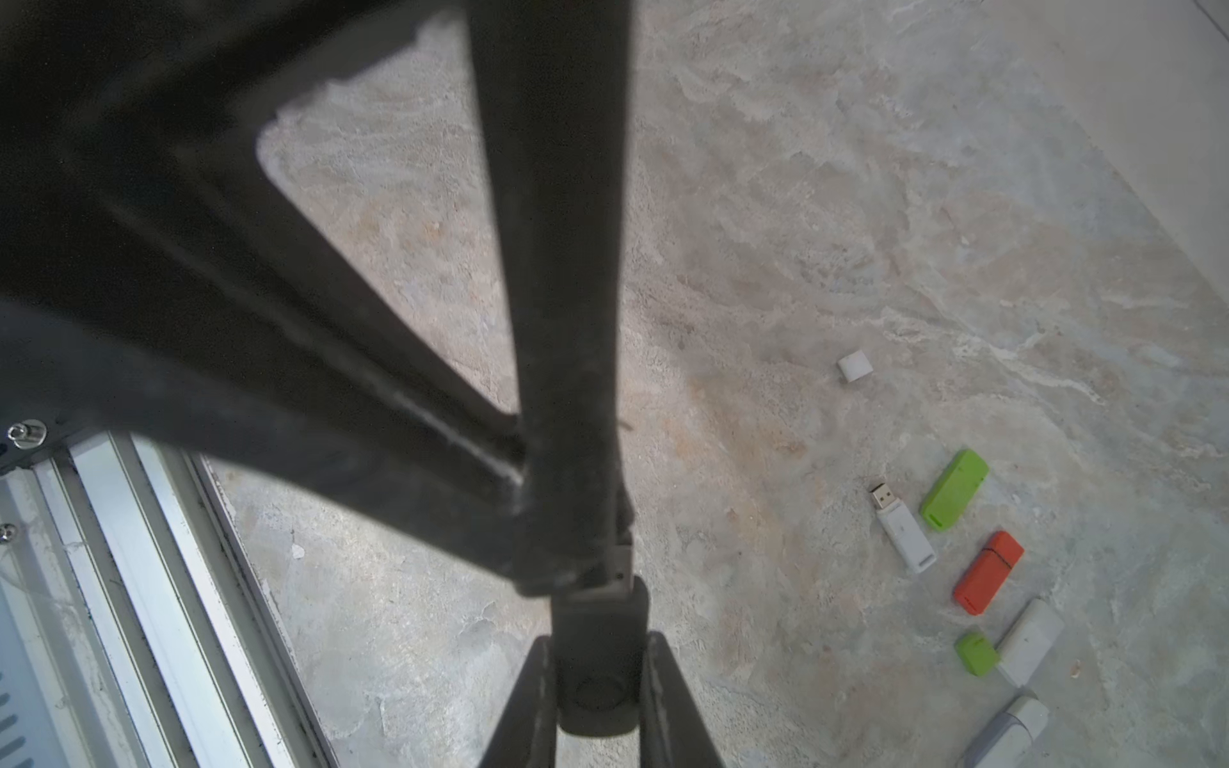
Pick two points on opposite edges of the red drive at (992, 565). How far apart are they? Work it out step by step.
Actual span ≈ 5.7 cm
Edges: (964, 607), (1012, 537)
Span in the image = √((1012 - 964)² + (607 - 537)²) = 85 px
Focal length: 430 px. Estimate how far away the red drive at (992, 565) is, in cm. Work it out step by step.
Distance = focal length × actual span / span in the image = 430 × 5.7 / 85 = 28.8 cm
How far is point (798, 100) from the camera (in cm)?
35.2
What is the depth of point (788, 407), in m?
0.30
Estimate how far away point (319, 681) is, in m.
0.24
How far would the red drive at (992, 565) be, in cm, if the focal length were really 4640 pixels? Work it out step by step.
Distance = focal length × actual span / span in the image = 4640 × 5.7 / 85 = 311.2 cm
